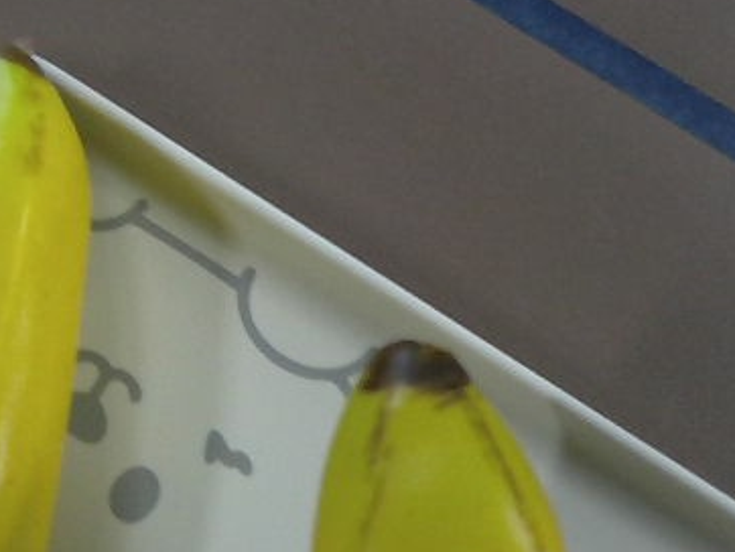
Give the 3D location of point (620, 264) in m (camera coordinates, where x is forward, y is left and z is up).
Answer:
(0.200, -0.053, 0.002)

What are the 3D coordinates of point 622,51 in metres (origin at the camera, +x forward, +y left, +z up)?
(0.205, -0.056, 0.049)

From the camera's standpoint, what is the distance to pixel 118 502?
0.182 metres

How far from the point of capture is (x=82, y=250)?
0.550 ft

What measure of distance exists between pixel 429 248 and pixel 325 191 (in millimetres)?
24

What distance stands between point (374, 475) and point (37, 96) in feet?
0.290

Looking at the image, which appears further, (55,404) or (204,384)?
(204,384)

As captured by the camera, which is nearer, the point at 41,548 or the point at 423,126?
the point at 41,548

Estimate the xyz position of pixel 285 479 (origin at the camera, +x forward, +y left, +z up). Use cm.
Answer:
(18.6, 1.6, -3.9)

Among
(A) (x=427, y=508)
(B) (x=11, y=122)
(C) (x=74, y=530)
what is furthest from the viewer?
(C) (x=74, y=530)

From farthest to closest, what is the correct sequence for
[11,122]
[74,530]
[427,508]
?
[74,530], [11,122], [427,508]

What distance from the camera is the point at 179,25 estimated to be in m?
0.196

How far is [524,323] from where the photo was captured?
0.643 ft

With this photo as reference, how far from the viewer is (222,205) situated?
18.7 centimetres

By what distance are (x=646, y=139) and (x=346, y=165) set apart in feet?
0.215

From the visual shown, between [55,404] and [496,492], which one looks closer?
[496,492]

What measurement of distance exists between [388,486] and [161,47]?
110mm

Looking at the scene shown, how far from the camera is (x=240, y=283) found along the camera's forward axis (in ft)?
0.620

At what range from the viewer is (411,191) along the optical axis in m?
0.197

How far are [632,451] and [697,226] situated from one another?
0.051m

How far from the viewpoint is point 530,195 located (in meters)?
0.199

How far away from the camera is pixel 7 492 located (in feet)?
0.490

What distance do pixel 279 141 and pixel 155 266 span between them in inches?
1.43
